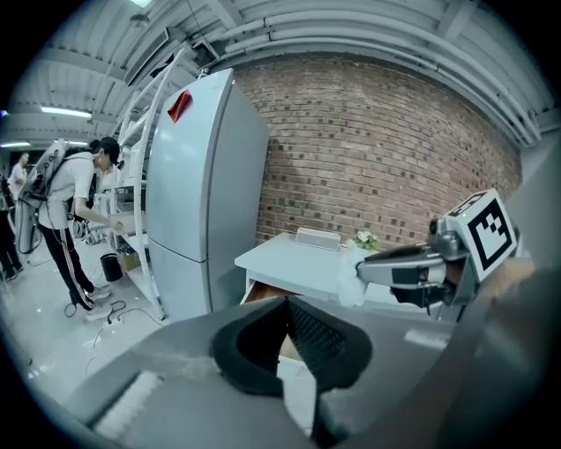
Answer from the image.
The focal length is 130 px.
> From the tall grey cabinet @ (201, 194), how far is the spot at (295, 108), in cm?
96.5 centimetres
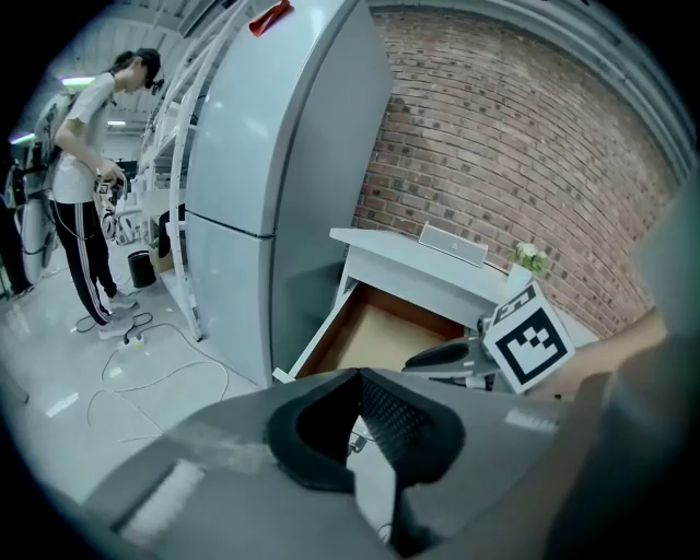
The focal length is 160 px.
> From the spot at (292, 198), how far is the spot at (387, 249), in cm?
27.6 centimetres
